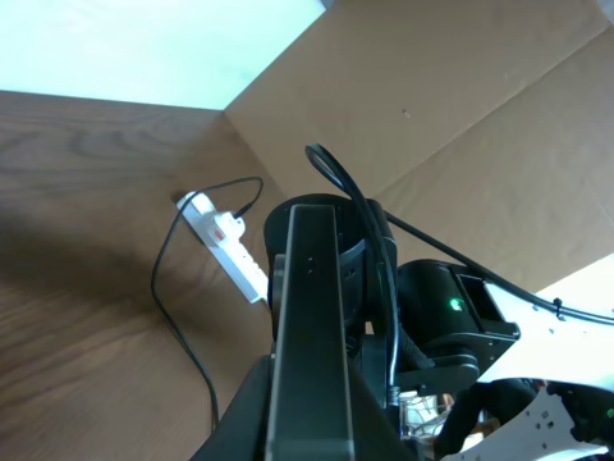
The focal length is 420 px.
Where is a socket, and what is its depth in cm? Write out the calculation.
Pixel: (228, 240)
Opposite edges: (214, 256), (243, 233)
Size in pixels = √((243 - 214)² + (256 - 233)²) = 37 px
Real size ≈ 6.0 cm
Distance = focal length × real size / size in pixels = 420 × 6.0 / 37 = 68.1 cm
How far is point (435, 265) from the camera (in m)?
0.290
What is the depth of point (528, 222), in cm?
93.9
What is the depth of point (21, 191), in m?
0.456
